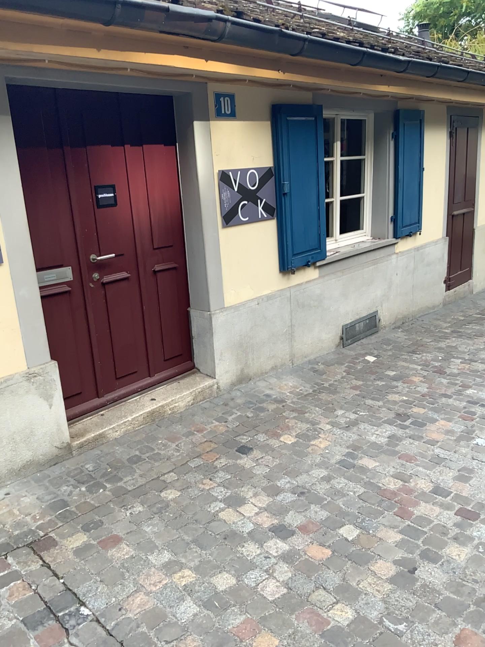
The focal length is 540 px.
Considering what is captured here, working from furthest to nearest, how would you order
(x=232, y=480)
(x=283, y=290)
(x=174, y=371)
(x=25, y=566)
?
(x=283, y=290)
(x=174, y=371)
(x=232, y=480)
(x=25, y=566)

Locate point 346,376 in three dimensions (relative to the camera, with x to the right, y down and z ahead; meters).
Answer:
(0.85, 0.49, 4.37)

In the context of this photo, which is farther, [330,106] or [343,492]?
[330,106]

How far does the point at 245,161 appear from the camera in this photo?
388cm

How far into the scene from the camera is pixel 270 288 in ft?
14.0

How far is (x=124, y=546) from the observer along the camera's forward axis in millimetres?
2316

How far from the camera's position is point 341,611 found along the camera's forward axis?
1952mm

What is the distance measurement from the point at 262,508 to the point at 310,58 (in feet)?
9.35

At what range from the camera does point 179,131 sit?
3619 mm

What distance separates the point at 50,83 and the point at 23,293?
110 centimetres

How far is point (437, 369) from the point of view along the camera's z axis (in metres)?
4.48

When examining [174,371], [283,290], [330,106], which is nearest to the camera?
[174,371]

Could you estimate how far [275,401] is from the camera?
3.85 meters

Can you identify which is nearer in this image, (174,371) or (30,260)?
(30,260)

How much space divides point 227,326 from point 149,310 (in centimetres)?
59

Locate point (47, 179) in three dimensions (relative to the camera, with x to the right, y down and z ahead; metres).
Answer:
(-1.06, -0.75, 2.95)

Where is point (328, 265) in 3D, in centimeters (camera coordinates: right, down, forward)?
(78, -46, 483)

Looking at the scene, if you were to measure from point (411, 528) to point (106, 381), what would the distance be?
6.71ft

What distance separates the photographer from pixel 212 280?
3.78 meters

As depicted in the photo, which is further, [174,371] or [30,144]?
[174,371]

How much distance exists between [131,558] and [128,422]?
3.97 feet

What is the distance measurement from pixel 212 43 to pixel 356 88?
178cm

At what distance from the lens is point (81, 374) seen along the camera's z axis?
11.0 feet
